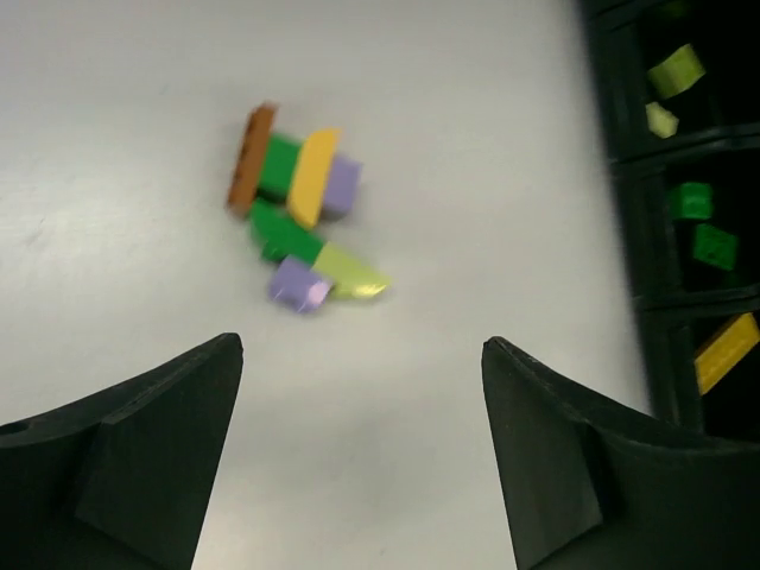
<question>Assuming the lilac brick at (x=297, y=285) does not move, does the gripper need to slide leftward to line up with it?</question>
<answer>Yes.</answer>
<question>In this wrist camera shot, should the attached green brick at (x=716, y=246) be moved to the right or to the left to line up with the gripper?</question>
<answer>Left.</answer>
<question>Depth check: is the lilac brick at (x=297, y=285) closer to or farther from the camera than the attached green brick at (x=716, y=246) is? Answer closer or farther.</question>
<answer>Closer.</answer>
